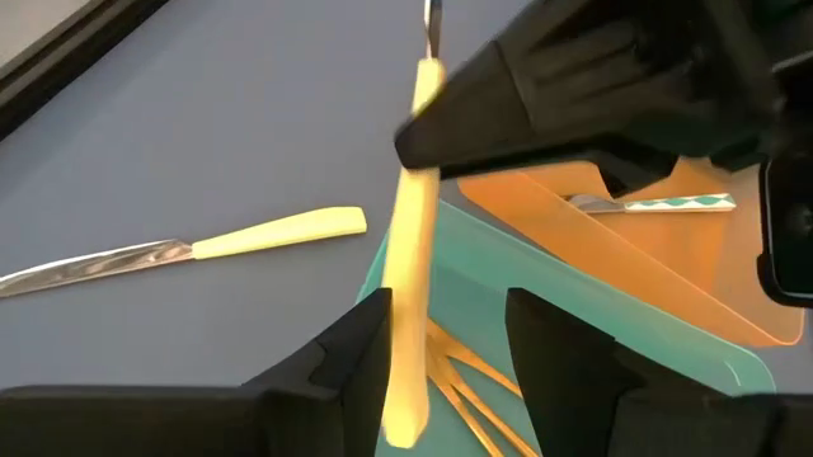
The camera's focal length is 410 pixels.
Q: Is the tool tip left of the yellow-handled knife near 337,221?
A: nope
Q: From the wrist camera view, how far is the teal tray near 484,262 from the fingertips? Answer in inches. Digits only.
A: 6.6
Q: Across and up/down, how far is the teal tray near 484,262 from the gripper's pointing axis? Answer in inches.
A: right by 1.5, down by 2.2
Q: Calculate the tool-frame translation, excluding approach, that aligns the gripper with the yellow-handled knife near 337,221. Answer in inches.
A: left by 2.3, down by 1.2
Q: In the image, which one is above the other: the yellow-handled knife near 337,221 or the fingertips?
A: the yellow-handled knife near 337,221
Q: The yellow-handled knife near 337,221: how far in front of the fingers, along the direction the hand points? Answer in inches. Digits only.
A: 6.5
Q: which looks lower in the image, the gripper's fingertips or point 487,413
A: point 487,413
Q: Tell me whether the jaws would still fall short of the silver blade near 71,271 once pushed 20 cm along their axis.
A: nope
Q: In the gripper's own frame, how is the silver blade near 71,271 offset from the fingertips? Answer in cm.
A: left by 20.5, down by 4.5, forward by 11.4
